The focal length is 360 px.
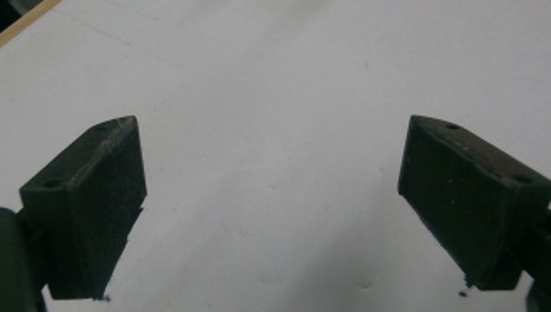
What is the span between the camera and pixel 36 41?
0.313 metres

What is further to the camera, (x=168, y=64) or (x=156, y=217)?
(x=168, y=64)

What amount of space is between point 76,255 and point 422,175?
0.282ft

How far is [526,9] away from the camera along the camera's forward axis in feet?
0.579

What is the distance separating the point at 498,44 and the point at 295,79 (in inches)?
3.67

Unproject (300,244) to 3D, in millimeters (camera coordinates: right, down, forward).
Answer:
(9, 34, 139)

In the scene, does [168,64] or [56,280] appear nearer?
[56,280]

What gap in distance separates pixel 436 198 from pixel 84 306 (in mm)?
143

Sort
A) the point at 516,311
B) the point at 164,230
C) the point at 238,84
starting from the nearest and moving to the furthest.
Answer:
the point at 516,311 < the point at 164,230 < the point at 238,84

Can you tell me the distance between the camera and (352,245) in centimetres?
13.4

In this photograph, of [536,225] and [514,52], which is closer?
[536,225]

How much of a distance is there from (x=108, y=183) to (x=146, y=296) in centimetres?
7.6

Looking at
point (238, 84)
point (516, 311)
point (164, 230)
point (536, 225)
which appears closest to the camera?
point (536, 225)

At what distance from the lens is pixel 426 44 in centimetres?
18.1

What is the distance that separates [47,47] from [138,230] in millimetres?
227

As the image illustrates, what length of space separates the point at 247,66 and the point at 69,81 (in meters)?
0.141

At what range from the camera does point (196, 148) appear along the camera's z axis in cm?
18.3

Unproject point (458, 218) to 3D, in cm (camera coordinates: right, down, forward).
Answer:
(4.2, 1.5, 8.6)

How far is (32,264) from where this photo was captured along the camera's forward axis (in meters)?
0.067

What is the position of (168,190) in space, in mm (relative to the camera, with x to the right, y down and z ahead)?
(-52, 17, 172)

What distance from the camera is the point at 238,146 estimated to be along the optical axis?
17.6cm

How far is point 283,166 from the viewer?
0.162 metres

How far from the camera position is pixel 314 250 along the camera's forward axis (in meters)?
0.136
